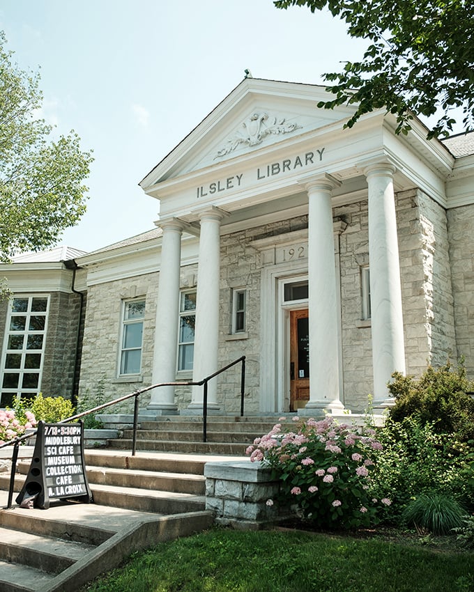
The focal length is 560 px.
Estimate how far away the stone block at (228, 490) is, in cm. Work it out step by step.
Endpoints: (214, 489), (242, 491)
True size ≈ 28.3 cm
Size in pixels = √((242 − 214)² + (491 − 489)²) = 28 px
Distance = focal length × true size ÷ size in pixels = 560 × 28.3 ÷ 28 = 566.0 cm
